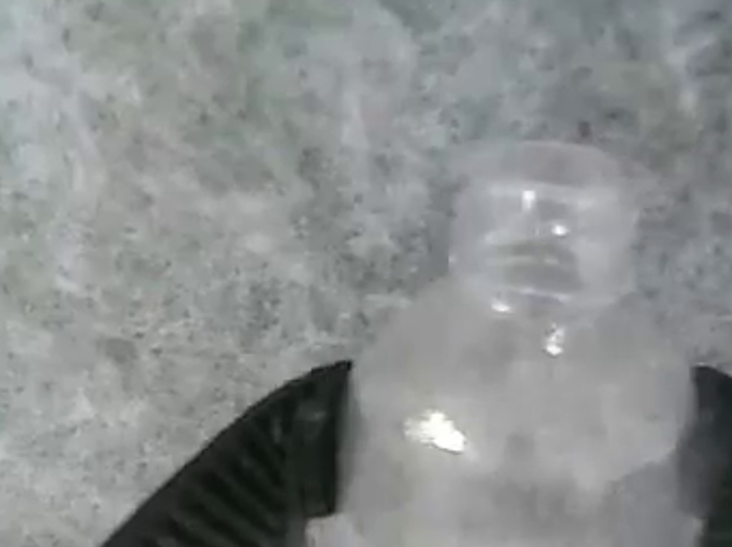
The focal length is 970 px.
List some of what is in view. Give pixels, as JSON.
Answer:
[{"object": "uncapped bottle", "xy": [537, 267]}]

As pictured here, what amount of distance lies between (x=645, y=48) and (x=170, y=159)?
6.1 cm

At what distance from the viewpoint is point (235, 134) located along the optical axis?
125 mm

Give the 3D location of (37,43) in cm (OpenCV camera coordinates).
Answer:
(-3.9, -2.8, 12.4)

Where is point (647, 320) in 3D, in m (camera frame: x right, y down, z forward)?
(0.037, 0.006, 0.124)

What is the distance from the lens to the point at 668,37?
11.3 cm

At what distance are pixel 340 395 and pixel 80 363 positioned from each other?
0.039m

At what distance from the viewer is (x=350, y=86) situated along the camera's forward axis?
4.73 inches

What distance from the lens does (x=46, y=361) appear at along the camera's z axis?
14.2cm

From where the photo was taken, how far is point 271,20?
0.387 ft

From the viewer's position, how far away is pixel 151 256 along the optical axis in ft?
0.437

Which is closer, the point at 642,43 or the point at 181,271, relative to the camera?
the point at 642,43

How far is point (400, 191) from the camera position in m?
0.125

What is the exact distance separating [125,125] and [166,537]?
0.053 m

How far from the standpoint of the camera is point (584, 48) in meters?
0.115

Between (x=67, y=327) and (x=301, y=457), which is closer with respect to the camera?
(x=301, y=457)
